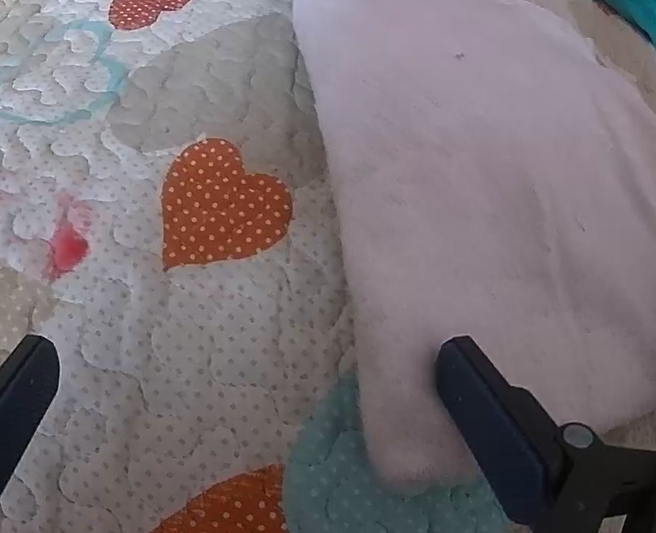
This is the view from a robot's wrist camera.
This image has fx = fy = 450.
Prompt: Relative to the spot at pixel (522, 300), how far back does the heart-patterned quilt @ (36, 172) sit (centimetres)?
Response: 2.5

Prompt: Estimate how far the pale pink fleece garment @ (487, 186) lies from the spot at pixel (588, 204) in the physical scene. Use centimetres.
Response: 5.1

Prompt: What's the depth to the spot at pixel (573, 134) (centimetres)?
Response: 16.1

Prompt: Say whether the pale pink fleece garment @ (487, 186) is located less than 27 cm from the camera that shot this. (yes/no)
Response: Yes

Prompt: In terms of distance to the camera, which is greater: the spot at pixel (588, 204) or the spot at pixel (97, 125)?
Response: spot at pixel (97, 125)

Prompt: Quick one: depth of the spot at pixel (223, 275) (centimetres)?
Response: 15.5

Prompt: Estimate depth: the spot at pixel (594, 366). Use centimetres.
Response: 13.4

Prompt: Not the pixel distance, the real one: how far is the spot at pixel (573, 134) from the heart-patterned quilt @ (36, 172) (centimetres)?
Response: 22.8

